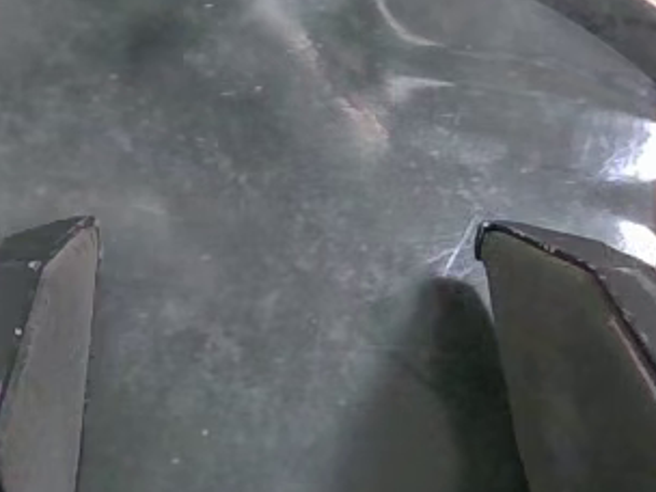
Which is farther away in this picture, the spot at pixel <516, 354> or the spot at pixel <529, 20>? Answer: spot at pixel <529, 20>
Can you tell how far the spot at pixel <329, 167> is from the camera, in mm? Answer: 120
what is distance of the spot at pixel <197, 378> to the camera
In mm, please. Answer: 116
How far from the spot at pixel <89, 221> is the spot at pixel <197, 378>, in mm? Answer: 26
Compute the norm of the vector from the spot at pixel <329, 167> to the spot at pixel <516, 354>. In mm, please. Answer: 35
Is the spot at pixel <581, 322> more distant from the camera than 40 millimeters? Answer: Yep.
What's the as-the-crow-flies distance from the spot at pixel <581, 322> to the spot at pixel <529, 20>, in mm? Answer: 82
